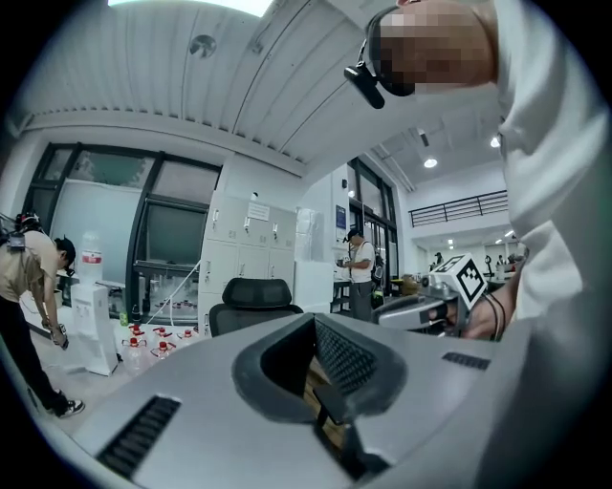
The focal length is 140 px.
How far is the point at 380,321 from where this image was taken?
7.24 inches

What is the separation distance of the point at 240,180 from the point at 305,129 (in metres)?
1.088

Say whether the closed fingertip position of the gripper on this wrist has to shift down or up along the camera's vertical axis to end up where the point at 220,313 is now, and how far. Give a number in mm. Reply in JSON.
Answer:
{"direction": "down", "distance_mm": 331}

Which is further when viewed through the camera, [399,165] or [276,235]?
[399,165]

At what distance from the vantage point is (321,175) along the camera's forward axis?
2.174 m

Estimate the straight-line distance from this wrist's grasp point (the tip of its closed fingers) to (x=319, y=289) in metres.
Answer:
1.655

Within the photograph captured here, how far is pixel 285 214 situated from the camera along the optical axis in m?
1.557

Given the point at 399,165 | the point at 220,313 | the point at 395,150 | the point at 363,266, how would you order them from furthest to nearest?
the point at 399,165 > the point at 395,150 > the point at 363,266 > the point at 220,313

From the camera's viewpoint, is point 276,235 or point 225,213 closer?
point 225,213

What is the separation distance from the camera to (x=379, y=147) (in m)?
3.937

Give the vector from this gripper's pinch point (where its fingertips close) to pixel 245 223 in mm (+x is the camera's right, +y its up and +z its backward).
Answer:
(-602, 241, -1176)

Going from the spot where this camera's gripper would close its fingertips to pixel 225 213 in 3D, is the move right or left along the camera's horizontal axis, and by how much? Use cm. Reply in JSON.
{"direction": "left", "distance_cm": 75.8}

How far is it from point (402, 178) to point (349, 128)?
537.3cm

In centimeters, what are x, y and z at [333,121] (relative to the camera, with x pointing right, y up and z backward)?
(29.9, 148.7, -143.2)

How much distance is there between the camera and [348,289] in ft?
8.631

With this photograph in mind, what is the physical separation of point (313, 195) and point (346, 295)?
1942 millimetres

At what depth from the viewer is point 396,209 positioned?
17.724ft

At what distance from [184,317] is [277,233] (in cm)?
182.7

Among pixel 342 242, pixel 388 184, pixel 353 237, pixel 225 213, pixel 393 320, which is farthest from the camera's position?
pixel 388 184

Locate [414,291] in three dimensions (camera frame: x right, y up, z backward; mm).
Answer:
(3534, -1607, -4057)

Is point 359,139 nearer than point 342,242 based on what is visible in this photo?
Yes

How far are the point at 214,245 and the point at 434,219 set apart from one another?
743.2 cm

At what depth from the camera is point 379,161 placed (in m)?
4.469

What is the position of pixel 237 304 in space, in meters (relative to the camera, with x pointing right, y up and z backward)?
(-0.369, -0.315, -0.675)

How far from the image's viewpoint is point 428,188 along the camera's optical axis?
17.089 feet

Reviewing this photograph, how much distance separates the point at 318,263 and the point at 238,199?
3.691 ft

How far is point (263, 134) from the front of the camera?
1.637m
